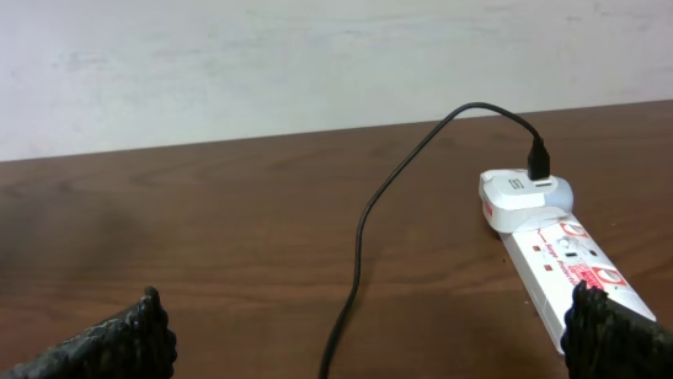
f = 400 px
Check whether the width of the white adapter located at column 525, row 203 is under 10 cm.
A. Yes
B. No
A
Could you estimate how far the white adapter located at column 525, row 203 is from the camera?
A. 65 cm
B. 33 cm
B
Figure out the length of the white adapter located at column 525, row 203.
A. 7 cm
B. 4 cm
A
